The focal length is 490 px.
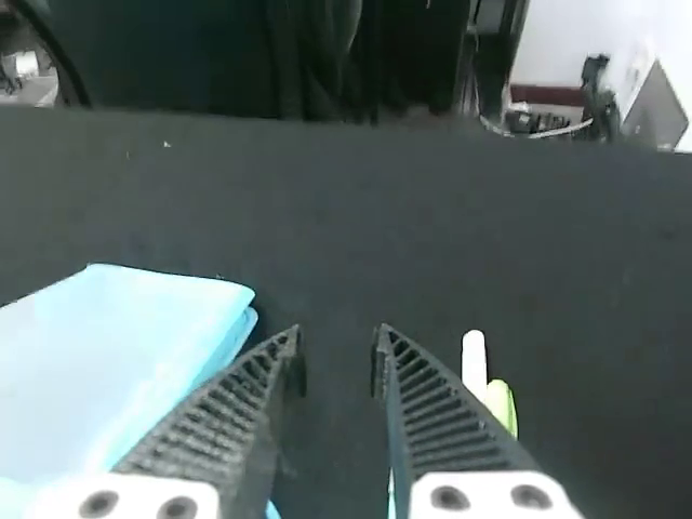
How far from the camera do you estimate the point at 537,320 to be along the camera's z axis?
0.985ft

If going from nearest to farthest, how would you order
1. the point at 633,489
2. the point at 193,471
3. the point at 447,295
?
the point at 193,471 < the point at 633,489 < the point at 447,295

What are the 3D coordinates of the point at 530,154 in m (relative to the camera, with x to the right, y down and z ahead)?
(0.148, -0.078, 0.384)

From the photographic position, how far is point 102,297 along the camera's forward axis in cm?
30.2

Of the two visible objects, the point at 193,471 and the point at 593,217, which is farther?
the point at 593,217

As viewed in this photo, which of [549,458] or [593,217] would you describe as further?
[593,217]

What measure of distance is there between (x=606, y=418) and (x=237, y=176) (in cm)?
30.1

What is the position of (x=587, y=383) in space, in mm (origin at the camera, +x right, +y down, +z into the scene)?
(138, 72, 275)

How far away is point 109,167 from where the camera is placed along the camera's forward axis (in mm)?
416

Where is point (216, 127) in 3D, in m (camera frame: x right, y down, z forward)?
(-0.110, -0.113, 0.436)

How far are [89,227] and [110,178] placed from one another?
0.052 m

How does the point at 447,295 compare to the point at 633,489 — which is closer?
the point at 633,489

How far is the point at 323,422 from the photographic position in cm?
27.4

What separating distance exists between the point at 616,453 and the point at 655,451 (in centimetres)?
2.0

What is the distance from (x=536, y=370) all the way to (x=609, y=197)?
0.151 meters

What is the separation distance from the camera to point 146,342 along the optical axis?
0.265m

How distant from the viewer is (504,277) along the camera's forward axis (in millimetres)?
320

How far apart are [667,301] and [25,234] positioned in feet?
1.475

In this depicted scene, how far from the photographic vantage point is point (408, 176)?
1.246ft

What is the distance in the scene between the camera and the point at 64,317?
285 mm

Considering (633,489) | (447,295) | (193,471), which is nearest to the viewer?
(193,471)

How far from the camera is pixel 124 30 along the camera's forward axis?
60.5 centimetres

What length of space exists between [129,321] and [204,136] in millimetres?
205
